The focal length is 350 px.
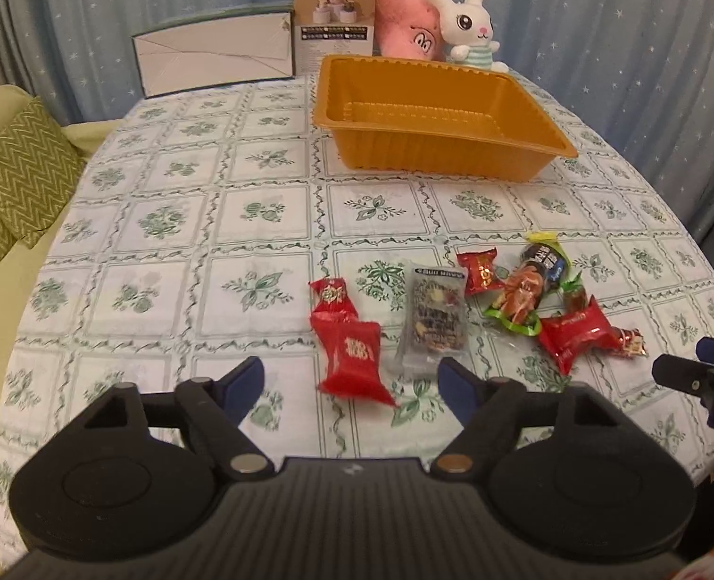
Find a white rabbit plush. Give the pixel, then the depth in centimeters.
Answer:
(470,27), 44.3 centimeters

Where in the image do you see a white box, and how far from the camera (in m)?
(216,55), 0.436 m

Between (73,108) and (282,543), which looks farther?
(73,108)

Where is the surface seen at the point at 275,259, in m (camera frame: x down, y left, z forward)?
(-0.023, 0.063, 0.266)

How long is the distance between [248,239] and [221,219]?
41 millimetres

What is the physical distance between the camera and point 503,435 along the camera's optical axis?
0.071m

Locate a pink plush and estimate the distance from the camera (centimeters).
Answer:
[404, 21], 46.5 centimeters

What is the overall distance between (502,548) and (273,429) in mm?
171

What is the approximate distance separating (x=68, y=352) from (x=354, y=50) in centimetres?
57.5

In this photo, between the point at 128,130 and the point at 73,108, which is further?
the point at 73,108

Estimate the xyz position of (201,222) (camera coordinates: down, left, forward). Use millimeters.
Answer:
(-59, 138, 287)

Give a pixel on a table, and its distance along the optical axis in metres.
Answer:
[173, 225], 0.283 metres

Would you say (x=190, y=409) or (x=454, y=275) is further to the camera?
(x=454, y=275)

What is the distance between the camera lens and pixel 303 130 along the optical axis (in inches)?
15.18

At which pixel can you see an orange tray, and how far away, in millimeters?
(542,135), 337 millimeters

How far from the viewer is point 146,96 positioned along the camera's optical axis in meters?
0.455

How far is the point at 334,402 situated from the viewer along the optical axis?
20.2cm

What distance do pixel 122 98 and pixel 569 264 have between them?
4.139 feet

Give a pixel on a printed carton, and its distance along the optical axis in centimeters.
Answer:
(334, 21), 44.2 centimeters

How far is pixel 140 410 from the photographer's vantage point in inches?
2.86

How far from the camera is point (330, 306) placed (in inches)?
8.83

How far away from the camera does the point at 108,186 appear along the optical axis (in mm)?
315

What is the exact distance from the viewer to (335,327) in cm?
20.8
